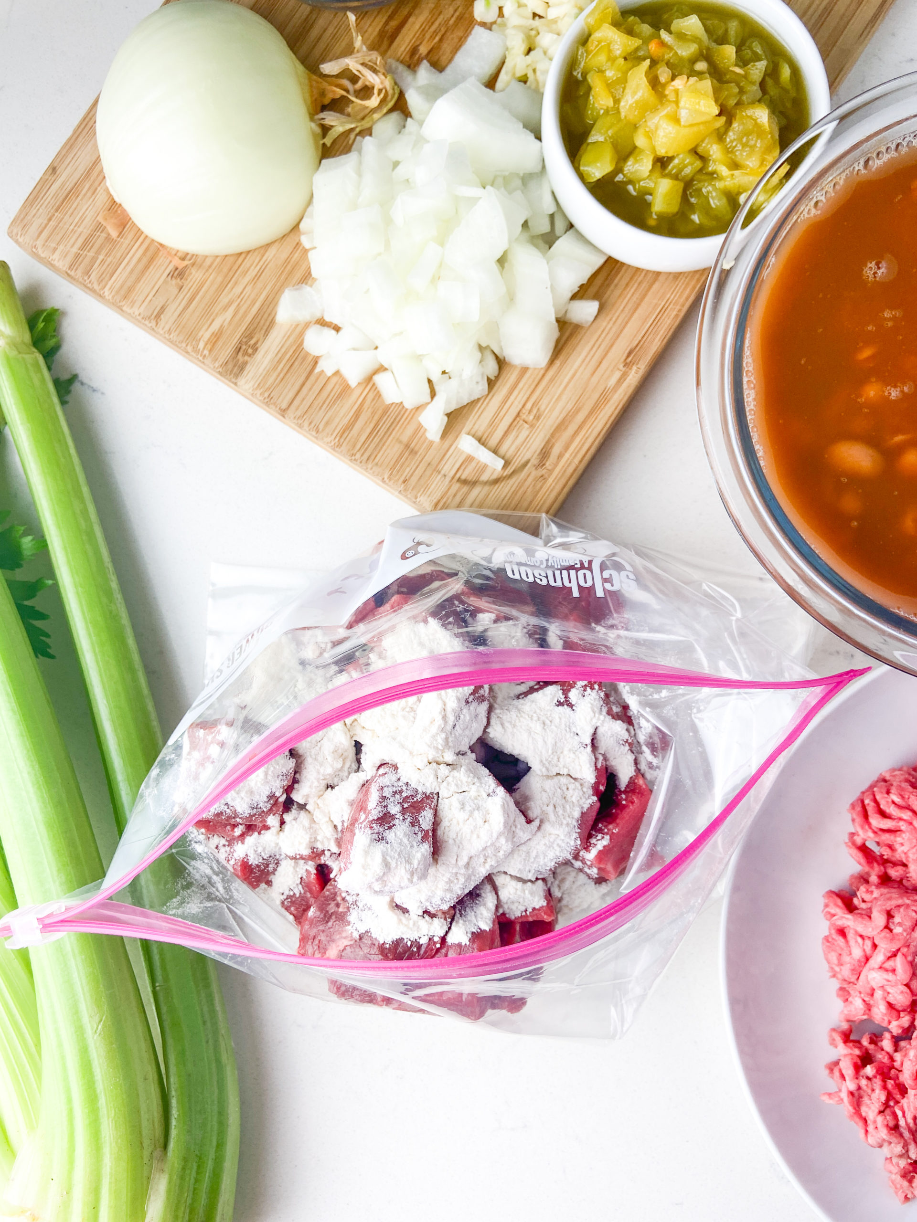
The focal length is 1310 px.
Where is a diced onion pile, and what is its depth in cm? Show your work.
Pixel: (439, 247)
Endpoints: (406, 405), (487, 31)
Size in the image = √((487 − 406)² + (405 − 31)²) = 383 px
Real size ≈ 12.4 cm
Distance = focal length × real size ÷ size in the image = 1310 × 12.4 ÷ 383 = 42.4 cm
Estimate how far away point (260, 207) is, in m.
0.422
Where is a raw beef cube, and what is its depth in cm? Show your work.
Pixel: (367, 929)
Endpoints: (302, 921), (443, 936)
Size in the image = √((443 − 302)² + (936 − 921)²) = 142 px
Real size ≈ 4.1 cm
Distance = focal length × real size ÷ size in the image = 1310 × 4.1 ÷ 142 = 37.8 cm
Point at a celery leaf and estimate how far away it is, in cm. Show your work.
Pixel: (50, 347)
Endpoints: (39, 309), (65, 406)
Size in the image = √((65 − 39)² + (406 − 309)²) = 100 px
Real size ≈ 3.5 cm
Distance = focal length × real size ÷ size in the image = 1310 × 3.5 ÷ 100 = 45.9 cm
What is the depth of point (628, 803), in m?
0.385
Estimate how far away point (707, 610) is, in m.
0.413
